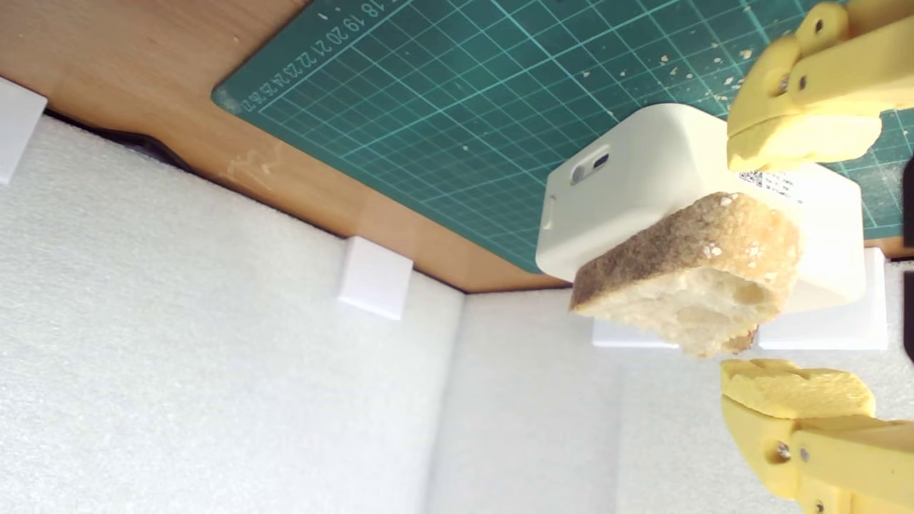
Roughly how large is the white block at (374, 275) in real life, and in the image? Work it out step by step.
True size ≈ 6.5 cm
Edge pixels: (366, 310), (382, 247)
Size in pixels = √((382 - 366)² + (310 - 247)²) = 65 px
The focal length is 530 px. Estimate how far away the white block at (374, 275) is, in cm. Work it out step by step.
Distance from the camera = focal length · true size / size in pixels = 530 · 6.5 / 65 = 53.0 cm
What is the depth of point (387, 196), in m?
0.414
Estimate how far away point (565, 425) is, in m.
0.472
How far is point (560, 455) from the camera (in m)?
0.466
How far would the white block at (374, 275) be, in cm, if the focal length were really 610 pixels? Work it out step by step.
Distance from the camera = focal length · true size / size in pixels = 610 · 6.5 / 65 = 61.0 cm
